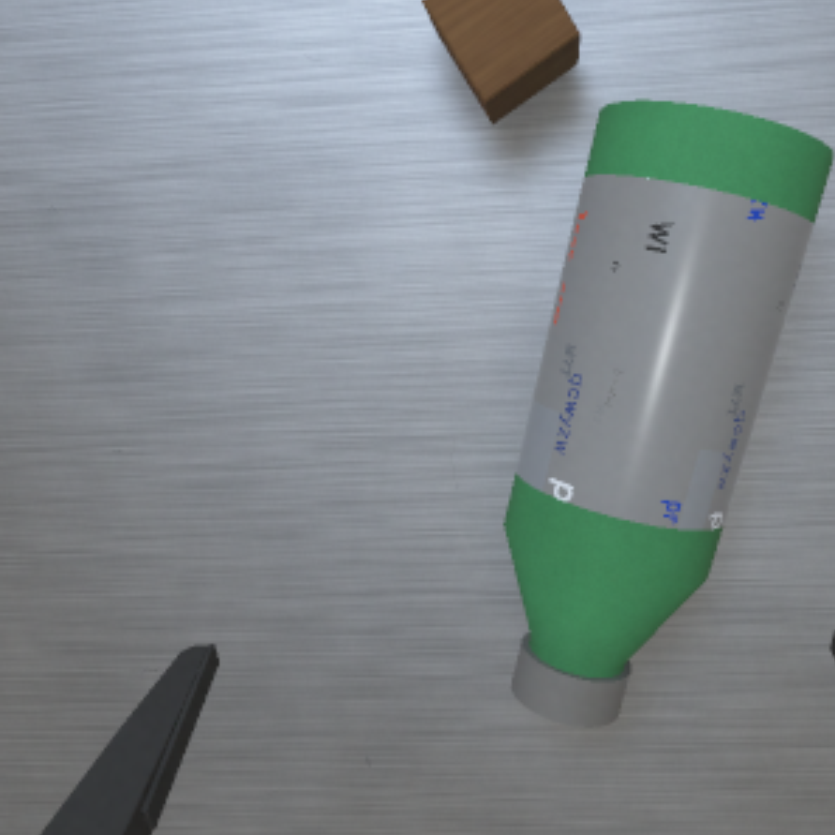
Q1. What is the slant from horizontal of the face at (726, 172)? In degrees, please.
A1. 2 deg

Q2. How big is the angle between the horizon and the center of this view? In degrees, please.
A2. 77 deg

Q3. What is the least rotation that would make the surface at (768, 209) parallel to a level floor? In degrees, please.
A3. 26 deg

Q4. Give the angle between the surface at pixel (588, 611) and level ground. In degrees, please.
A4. 27 deg

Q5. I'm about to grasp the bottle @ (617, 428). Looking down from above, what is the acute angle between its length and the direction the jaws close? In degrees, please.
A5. 76 deg

